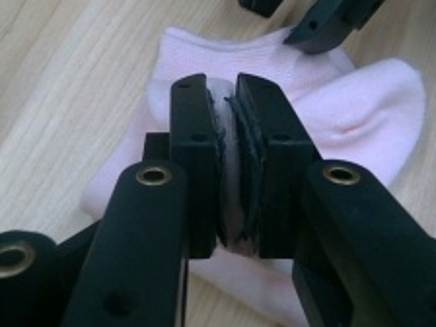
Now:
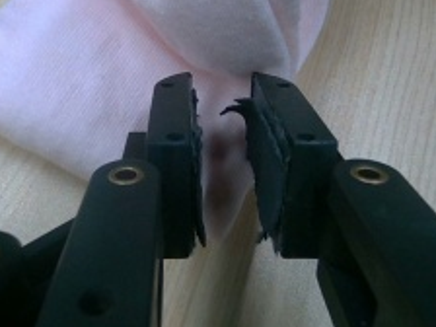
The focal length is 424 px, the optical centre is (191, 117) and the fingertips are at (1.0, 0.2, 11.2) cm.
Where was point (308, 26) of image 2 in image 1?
[398, 143]
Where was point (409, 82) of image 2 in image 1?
out of view
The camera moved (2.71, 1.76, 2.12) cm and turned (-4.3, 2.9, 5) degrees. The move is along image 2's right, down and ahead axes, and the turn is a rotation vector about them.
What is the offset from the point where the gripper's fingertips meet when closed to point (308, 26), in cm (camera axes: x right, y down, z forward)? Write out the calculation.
Same point in image 1: (398, 143)
Lens distortion: small
Corrected for the turn = (398, 143) rotated by (4.3, -2.9, -5) degrees = (372, 94)
Disparity in y = 94 - 26 = 68 px
Pixels from centre = 94 - 117 = -23 px
Depth = (focal length · move down - pixels from centre · move ahead) / disparity = (424 · 1.76 - (-23) · 2.12) / 68 = (746.24 - (-48.76)) / 68 = 795 / 68 = 11.7 cm
Right of the camera = (x - centre x) · depth / focal length = (308 - 191) · 11.7 / 424 = 3.2 cm
Down from the camera = (y - centre y) · depth / focal length = (26 - 117) · 11.7 / 424 = -2.5 cm
Offset = (right, down, depth) - fingertips = (3.2, -2.5, 11.7) - (1.0, 0.2, 11.2) = (2.2, -2.7, 0.5) cm
If I closed now, would that point be between the fingertips? no
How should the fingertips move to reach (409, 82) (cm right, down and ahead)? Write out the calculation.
Same point in image 1: out of view, so can't triangulate
Depth by eye ≈ 12.6 cm
Right of the camera = (x - centre x) · depth / focal length = (409 - 191) · 12.6 / 424 = 6.5 cm
Down from the camera = (y - centre y) · depth / focal length = (82 - 117) · 12.6 / 424 = -1.0 cm
Offset = (right, down, depth) - fingertips = (6.5, -1.0, 12.6) - (1.0, 0.2, 11.2) = (5.5, -1.2, 1.4) cm
If I closed now, would that point be between the fingertips? no
